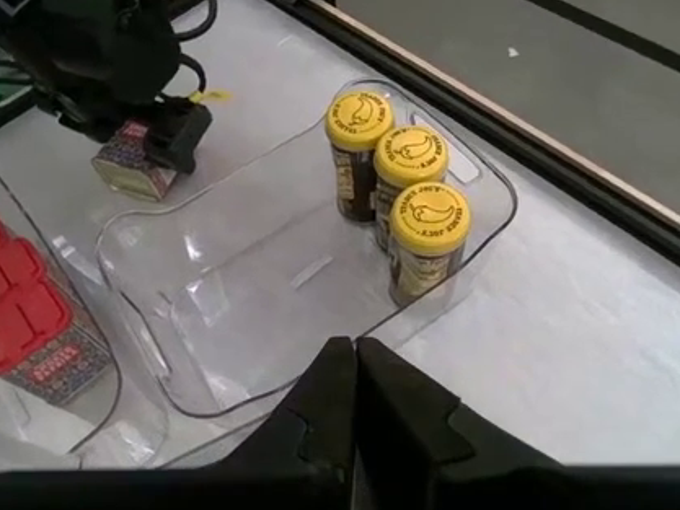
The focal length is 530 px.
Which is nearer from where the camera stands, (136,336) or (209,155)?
(136,336)

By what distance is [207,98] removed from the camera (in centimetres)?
58.1

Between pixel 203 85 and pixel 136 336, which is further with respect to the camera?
pixel 203 85

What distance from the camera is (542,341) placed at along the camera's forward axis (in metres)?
0.407

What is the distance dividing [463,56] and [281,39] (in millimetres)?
1368

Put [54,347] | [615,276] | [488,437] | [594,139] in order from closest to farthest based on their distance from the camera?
[488,437] → [54,347] → [615,276] → [594,139]

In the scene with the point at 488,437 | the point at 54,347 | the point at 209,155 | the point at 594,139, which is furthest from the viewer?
the point at 594,139

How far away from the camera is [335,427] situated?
2.62 inches

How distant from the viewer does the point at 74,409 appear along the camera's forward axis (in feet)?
1.326

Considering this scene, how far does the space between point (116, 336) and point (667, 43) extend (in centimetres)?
196.0

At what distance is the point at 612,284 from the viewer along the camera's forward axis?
0.426 m

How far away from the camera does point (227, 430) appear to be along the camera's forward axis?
1.267ft

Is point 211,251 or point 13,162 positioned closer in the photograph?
point 211,251

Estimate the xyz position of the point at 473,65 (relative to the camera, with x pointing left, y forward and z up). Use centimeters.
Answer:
(-44.0, 179.4, 62.7)

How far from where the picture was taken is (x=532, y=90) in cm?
170.9

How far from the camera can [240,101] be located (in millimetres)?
572

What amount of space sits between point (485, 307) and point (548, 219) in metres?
0.102

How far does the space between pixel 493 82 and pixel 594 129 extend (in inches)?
13.68

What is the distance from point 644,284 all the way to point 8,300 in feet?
1.575

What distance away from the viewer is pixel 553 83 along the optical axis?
171.6 centimetres

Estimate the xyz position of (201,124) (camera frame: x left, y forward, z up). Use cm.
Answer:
(11.6, 43.5, 10.9)

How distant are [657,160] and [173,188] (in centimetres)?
146.9

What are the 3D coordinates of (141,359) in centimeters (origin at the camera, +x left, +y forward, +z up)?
(16.5, 42.3, -8.6)
